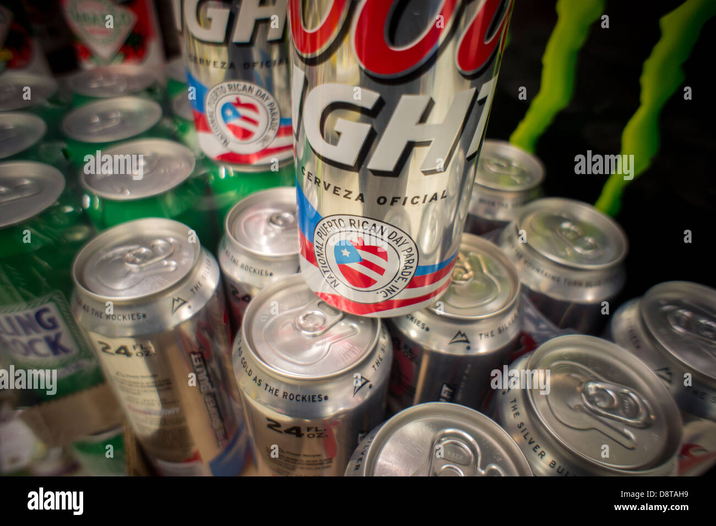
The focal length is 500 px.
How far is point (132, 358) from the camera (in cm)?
22.4
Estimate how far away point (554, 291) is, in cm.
26.0
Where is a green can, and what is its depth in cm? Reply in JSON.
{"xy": [148, 186], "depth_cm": 27.2}
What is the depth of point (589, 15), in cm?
30.3
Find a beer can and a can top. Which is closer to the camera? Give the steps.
Beer can: pixel (162, 342), depth ≈ 22.2 cm
Can top: pixel (448, 437), depth ≈ 19.4 cm
Comparison: 19.4 < 22.2
Answer: can top
